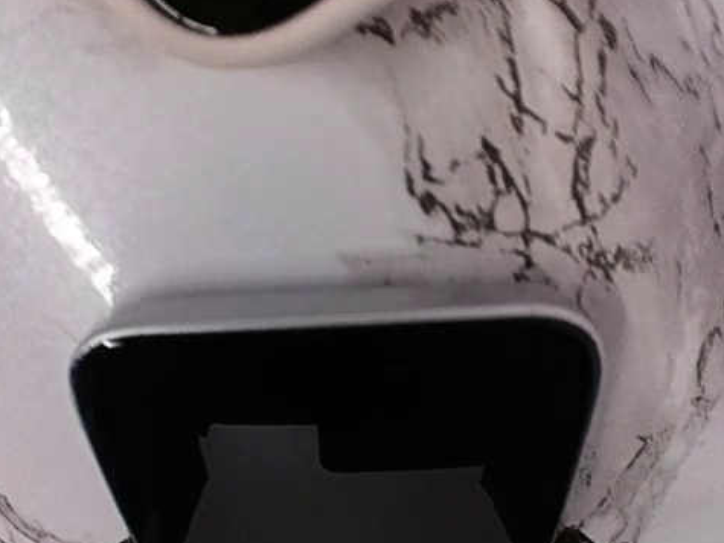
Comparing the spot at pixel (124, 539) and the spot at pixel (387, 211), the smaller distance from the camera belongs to the spot at pixel (387, 211).
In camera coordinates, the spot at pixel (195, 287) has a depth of 6.7cm.
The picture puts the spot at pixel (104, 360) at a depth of 5.9cm.
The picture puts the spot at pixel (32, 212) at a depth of 6.1cm.
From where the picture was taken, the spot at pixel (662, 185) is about 6.5cm away.
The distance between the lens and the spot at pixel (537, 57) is 5.8cm.
